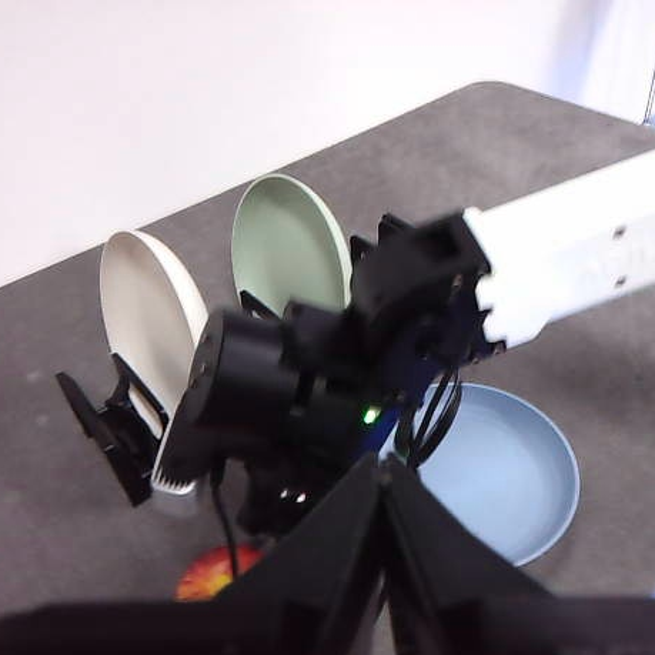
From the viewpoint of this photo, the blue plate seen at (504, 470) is 0.57 meters away.
